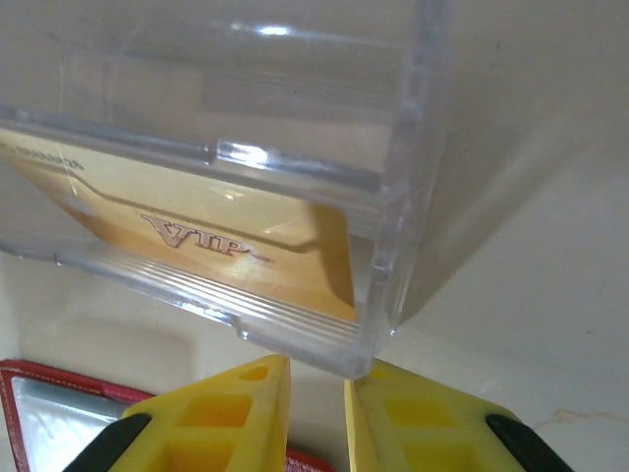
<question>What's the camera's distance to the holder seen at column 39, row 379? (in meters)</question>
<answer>It's roughly 0.162 meters from the lens.</answer>
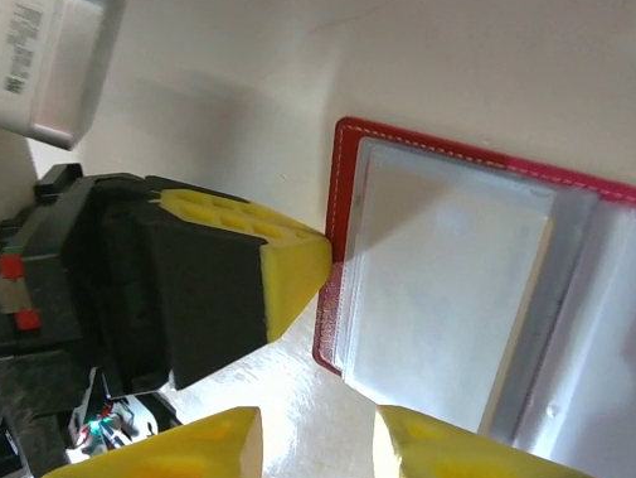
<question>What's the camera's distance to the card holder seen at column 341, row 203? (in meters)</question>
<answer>It's roughly 0.176 meters from the lens.</answer>
